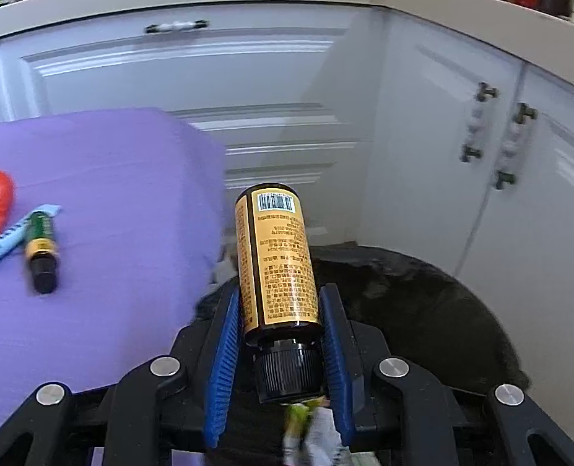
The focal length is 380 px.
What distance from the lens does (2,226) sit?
24.9 centimetres

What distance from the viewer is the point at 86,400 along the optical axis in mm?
72

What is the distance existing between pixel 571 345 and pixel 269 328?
1.400 feet

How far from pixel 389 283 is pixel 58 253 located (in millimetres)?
290

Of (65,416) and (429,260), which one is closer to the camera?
(65,416)

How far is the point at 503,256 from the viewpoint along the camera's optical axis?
0.468 meters

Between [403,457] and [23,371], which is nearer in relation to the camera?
[403,457]

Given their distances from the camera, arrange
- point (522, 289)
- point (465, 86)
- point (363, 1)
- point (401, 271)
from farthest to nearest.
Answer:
1. point (363, 1)
2. point (465, 86)
3. point (522, 289)
4. point (401, 271)

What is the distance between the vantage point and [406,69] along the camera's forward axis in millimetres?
647

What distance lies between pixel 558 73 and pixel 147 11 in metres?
0.657

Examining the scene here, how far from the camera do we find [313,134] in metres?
0.827

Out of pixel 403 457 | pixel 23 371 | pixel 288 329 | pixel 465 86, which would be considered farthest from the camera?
pixel 465 86

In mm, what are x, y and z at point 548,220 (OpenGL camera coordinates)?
(311, 8, -377)

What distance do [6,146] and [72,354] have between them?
0.349 metres

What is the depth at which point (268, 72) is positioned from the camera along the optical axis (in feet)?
2.342

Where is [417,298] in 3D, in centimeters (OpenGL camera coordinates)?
(12.7, -6.5, -35.5)

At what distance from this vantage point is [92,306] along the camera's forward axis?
0.209 meters

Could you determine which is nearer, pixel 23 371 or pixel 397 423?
pixel 397 423

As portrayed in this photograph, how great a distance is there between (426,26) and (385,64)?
0.175 m

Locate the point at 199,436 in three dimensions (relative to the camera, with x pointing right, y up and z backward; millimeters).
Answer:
(-17, -41, -67)

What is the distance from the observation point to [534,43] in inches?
12.41

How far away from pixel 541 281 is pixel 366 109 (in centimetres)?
55.1

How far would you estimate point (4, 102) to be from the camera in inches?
23.99
